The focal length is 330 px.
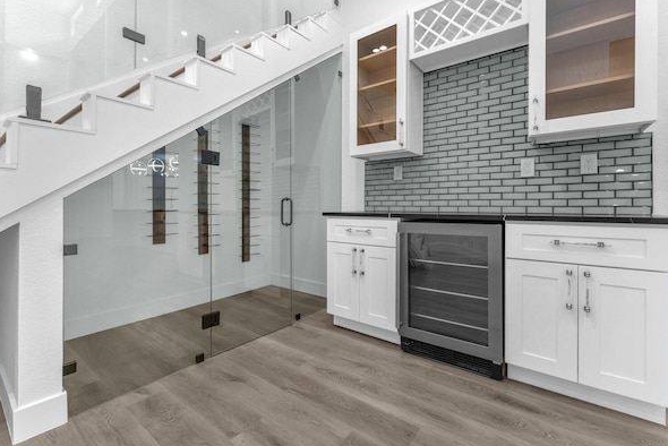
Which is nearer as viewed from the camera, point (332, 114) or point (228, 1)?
point (228, 1)

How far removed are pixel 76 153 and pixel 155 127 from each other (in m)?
0.43

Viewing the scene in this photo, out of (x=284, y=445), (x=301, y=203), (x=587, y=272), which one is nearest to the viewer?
(x=284, y=445)

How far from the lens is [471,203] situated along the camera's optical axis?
2.60 metres

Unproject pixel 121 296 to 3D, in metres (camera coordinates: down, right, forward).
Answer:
(0.41, -1.21, 1.86)

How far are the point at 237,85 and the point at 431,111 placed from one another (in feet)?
5.22

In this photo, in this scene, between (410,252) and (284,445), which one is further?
(410,252)

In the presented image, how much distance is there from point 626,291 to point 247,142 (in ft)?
7.98

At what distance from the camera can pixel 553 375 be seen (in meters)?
1.76

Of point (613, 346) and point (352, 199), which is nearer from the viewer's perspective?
point (613, 346)

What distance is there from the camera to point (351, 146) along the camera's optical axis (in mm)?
2898

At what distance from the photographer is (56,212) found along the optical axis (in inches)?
60.2

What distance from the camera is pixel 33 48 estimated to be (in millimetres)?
1973

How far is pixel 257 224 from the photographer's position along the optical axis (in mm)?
2592

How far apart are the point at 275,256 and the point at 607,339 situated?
2.19 meters

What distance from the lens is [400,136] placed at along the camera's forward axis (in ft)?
8.61

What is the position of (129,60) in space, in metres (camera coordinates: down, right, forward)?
(-1.14, -1.43, 2.28)

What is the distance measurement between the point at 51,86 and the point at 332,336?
2.53 meters

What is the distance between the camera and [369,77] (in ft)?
9.50

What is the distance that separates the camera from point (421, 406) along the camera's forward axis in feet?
5.51

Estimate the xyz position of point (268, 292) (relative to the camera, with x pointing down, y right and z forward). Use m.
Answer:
(0.57, -0.54, 2.71)

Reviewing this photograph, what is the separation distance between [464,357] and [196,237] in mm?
1901

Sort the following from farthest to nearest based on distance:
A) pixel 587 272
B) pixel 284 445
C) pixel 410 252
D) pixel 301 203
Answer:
1. pixel 301 203
2. pixel 410 252
3. pixel 587 272
4. pixel 284 445
